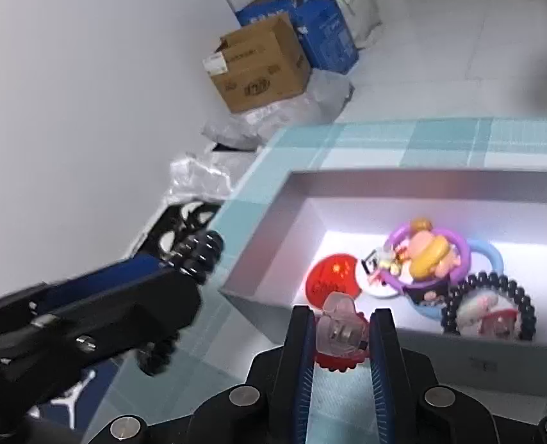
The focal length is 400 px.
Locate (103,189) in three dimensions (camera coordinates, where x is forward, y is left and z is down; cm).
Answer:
(102.8, 47.7, -8.8)

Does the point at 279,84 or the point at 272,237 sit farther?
the point at 279,84

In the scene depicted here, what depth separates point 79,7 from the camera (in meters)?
0.870

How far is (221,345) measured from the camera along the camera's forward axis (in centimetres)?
26.8

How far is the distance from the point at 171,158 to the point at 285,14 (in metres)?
0.573

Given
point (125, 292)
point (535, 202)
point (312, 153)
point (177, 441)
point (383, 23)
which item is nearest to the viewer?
point (177, 441)

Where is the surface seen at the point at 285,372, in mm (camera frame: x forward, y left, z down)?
(88, -2, 35)

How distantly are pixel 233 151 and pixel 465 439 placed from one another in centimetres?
122.1

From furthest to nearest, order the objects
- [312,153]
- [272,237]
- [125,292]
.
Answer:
1. [312,153]
2. [272,237]
3. [125,292]

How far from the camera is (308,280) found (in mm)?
262

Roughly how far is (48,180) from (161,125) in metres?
0.384

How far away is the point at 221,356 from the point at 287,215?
0.107 meters

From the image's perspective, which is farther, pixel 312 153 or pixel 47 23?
pixel 47 23

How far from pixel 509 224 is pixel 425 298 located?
0.219 feet

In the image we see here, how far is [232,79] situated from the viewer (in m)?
1.151

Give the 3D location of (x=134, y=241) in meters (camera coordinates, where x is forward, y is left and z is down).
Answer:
(1.121, 0.413, 0.057)

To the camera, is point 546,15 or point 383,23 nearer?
point 546,15

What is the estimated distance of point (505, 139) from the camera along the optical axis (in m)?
0.267

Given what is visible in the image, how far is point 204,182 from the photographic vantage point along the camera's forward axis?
44.33 inches

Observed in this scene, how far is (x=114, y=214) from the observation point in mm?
1065

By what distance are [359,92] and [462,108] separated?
0.385 m

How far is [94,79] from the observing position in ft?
3.142

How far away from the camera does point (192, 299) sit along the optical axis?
0.120 metres
